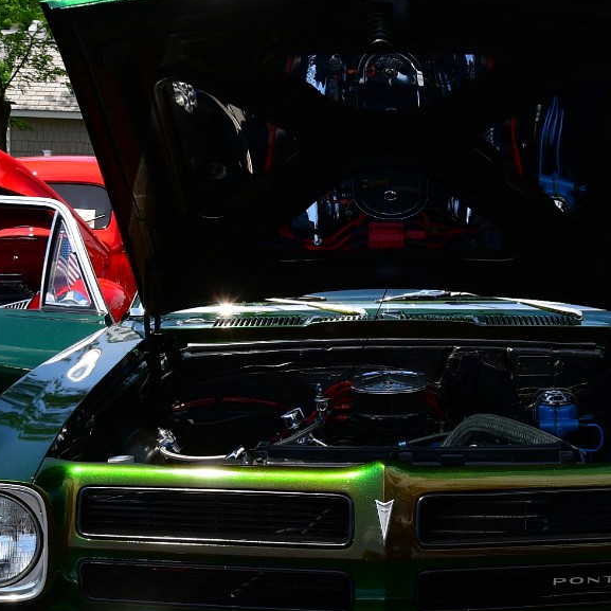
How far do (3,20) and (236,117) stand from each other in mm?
19229

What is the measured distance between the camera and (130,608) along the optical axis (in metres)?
2.66

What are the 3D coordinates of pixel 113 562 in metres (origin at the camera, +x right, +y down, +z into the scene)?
(-0.43, 0.58, 2.66)

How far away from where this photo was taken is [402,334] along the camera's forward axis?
4.02 meters

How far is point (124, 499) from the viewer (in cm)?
267

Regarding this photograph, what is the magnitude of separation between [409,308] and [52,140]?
35712mm

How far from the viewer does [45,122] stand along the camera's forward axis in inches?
1506

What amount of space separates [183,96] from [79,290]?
2.27m

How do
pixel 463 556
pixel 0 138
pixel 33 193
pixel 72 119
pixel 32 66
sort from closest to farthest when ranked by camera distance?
pixel 463 556 < pixel 33 193 < pixel 0 138 < pixel 32 66 < pixel 72 119

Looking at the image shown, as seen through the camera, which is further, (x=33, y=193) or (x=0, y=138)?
(x=0, y=138)

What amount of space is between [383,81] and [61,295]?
272 cm

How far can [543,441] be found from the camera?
10.4 ft

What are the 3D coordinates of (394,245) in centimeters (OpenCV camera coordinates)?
(30, -20, 396)

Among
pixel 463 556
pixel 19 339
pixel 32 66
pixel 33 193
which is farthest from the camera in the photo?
pixel 32 66

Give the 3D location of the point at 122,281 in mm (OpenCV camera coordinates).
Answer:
(-1257, -165, 8279)

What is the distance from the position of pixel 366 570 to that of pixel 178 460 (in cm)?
79

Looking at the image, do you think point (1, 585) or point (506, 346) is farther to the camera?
point (506, 346)

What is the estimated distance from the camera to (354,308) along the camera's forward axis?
4.17 metres

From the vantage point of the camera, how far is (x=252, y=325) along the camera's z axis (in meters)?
4.04

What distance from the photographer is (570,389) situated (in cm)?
375

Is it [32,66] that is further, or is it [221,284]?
[32,66]

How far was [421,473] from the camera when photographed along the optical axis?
257 centimetres

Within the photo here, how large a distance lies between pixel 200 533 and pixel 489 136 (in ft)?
5.43
